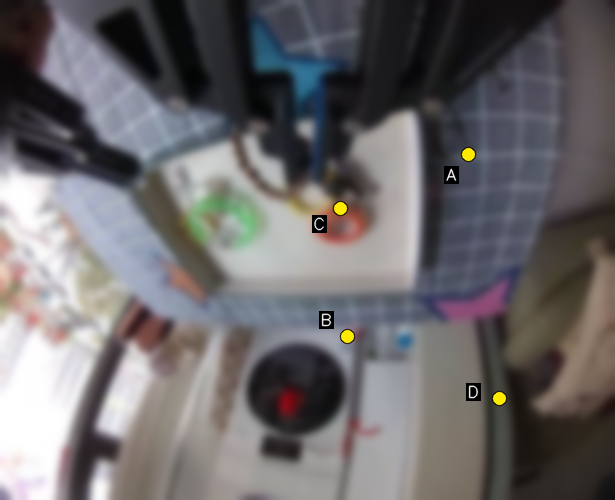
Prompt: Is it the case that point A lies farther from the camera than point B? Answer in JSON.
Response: {"estimate": false}

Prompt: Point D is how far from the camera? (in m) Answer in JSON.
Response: {"estimate_m": 0.626}

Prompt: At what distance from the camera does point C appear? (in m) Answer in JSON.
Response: {"estimate_m": 0.233}

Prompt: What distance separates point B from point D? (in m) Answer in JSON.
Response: {"estimate_m": 0.769}

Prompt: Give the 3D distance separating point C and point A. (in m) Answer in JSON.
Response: {"estimate_m": 0.133}

